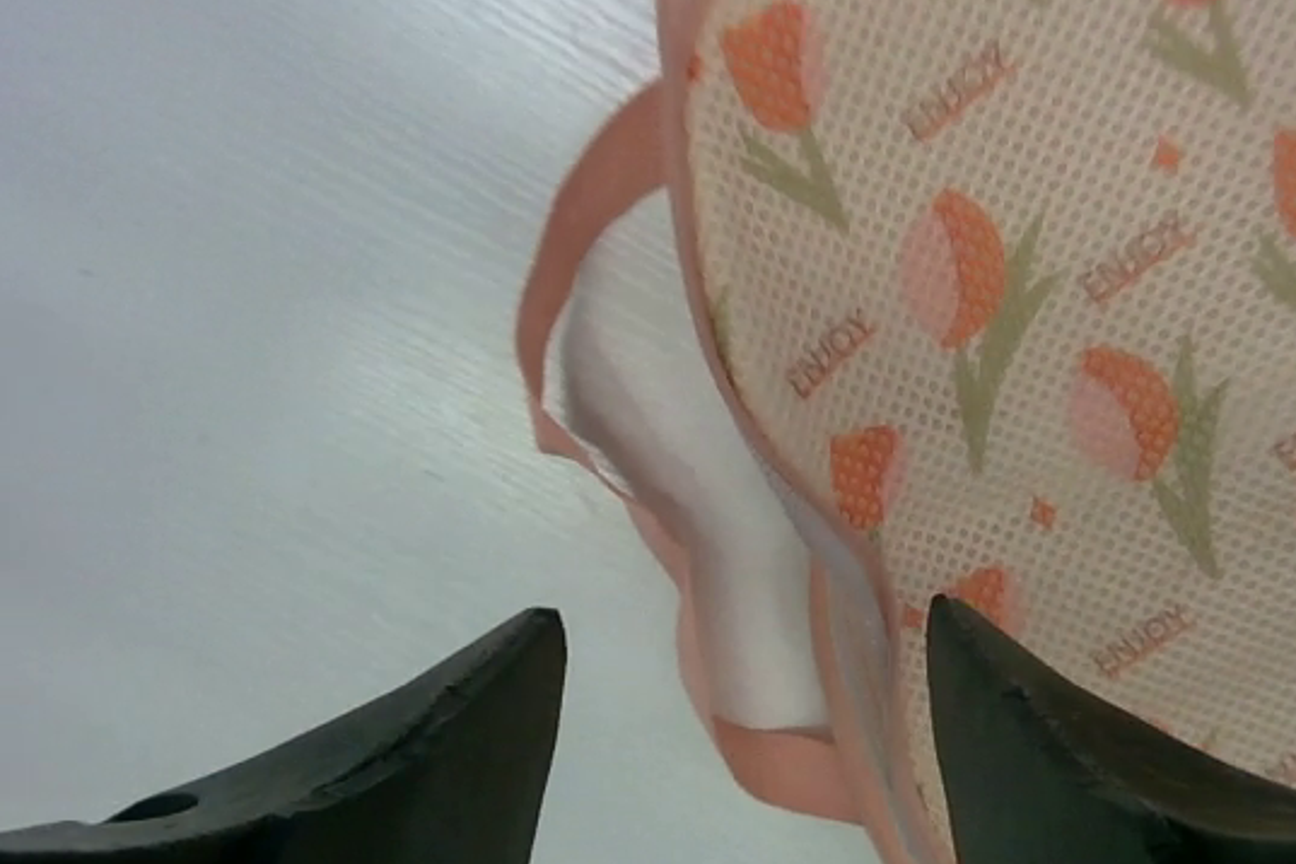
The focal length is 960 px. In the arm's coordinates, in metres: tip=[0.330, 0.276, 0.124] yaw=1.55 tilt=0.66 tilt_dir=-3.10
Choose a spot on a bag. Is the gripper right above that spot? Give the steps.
Bag: pixel (1113, 240)
Going straight down, the gripper lands at: (776, 497)
Offset right in the picture ≈ 0.069 m
Offset up in the picture ≈ 0.059 m
Picture right, in the arm's axes = (cos(yaw), sin(yaw)) = (cos(1.55), sin(1.55)) = (0.021, 1.000)
Picture up, in the arm's axes = (-sin(yaw), cos(yaw)) = (-1.000, 0.021)
Move = offset right × picture right + offset up × picture up = 0.069 × (0.021, 1.000) + 0.059 × (-1.000, 0.021) = (-0.058, 0.070) m
Goal = tip + move = (0.330, 0.276) + (-0.058, 0.070) = (0.272, 0.346) m
Distance to move = √((-0.058)² + 0.070²) = 0.091 m
Lined up (within 0.02 m)? 0.091 ≥ 0.02, so no
